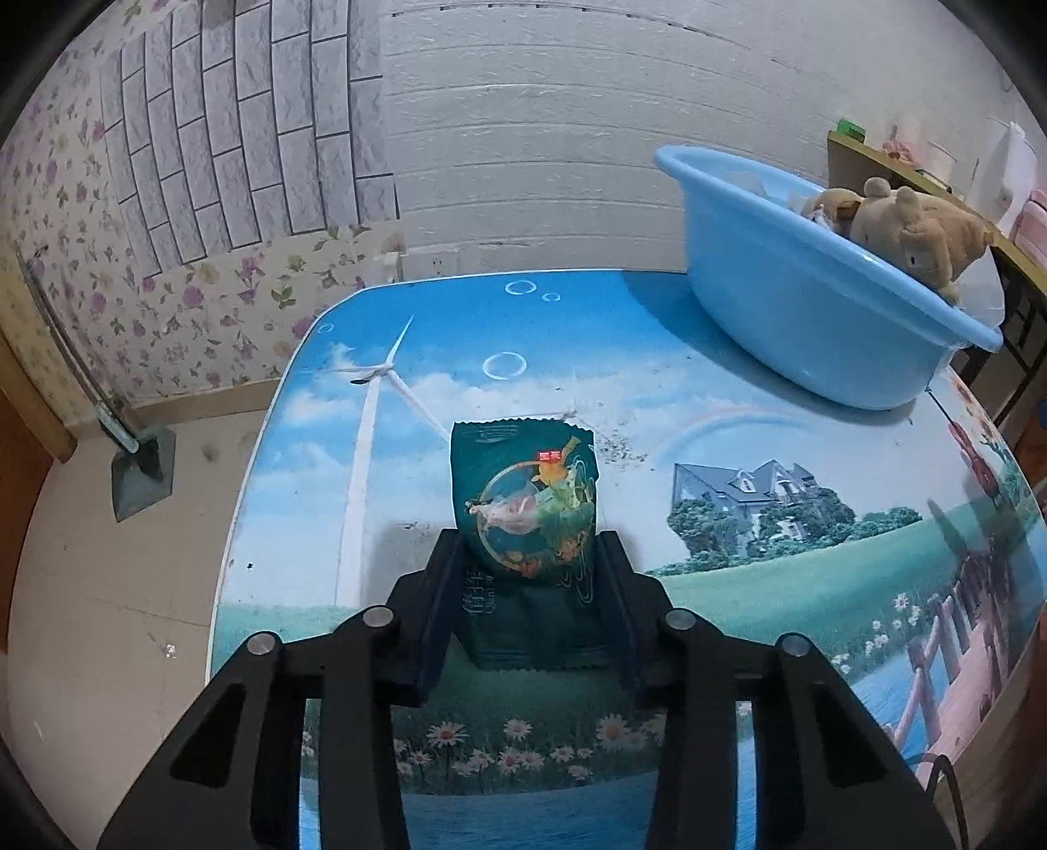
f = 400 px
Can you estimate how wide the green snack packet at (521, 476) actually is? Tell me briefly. I'd put it at 34 mm.
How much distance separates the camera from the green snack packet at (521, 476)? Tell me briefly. About 106 mm.
